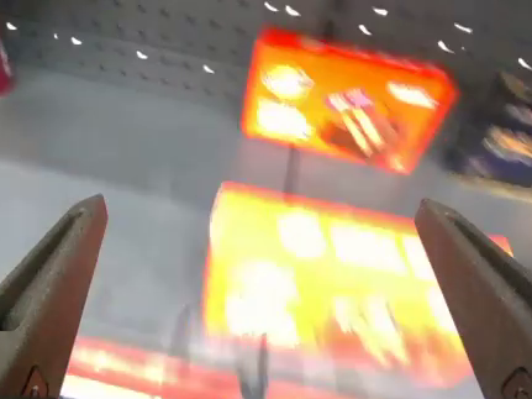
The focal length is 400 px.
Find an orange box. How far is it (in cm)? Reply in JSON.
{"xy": [353, 104], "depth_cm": 41.9}
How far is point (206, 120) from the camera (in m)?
0.45
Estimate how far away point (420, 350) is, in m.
0.26
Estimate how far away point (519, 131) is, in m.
0.40
